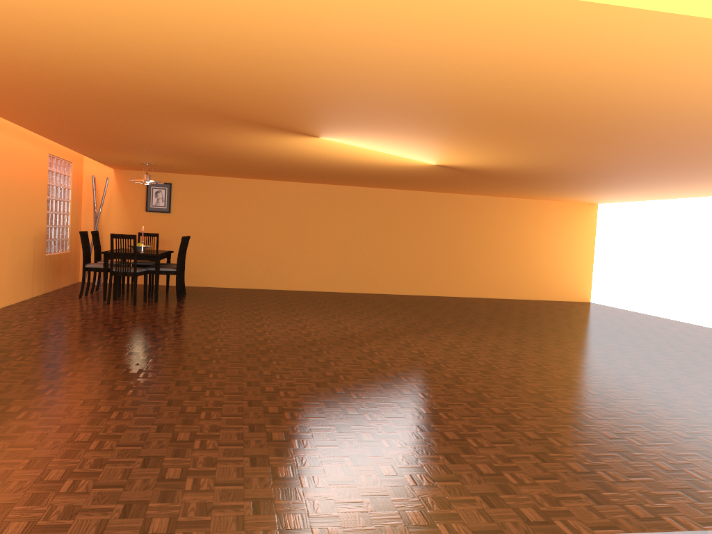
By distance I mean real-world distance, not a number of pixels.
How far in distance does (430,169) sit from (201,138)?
2.59 meters

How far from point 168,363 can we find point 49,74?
6.36 ft

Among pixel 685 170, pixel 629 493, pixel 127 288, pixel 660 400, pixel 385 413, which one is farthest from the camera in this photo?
pixel 127 288

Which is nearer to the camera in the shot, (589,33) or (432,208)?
(589,33)

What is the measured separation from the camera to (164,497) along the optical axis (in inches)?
84.2

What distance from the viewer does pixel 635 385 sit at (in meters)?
4.34

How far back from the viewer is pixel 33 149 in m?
6.94

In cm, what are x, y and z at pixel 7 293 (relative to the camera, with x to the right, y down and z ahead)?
(-360, 28, 637)

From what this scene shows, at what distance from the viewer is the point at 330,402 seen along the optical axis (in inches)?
136

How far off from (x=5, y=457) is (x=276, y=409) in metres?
1.27

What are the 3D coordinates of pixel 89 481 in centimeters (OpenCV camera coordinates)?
(-97, 78, 223)

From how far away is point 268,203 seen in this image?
9.66 m

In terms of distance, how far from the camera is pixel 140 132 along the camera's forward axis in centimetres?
529

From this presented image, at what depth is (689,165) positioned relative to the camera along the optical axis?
5355 mm

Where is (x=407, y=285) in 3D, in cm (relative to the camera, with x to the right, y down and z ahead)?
(85, 30, 1016)

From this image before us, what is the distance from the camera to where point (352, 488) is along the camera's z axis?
2.30 meters

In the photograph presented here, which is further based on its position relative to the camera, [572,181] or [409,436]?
[572,181]

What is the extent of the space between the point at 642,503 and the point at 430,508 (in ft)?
2.72

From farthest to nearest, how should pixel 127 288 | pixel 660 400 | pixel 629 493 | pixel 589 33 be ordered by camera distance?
1. pixel 127 288
2. pixel 660 400
3. pixel 629 493
4. pixel 589 33

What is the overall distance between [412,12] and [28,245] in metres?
6.22

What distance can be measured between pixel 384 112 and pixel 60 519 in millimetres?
2824

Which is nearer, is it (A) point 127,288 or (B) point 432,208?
(A) point 127,288

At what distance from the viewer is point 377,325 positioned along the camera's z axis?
651cm
